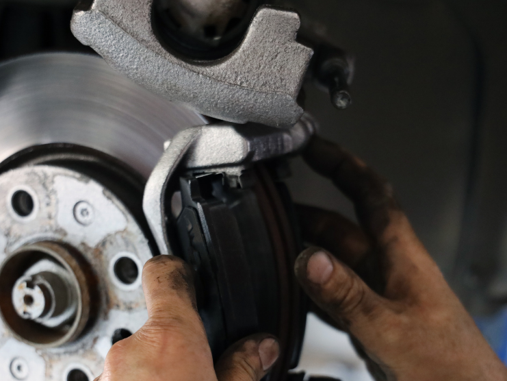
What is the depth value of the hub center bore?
~50.8cm
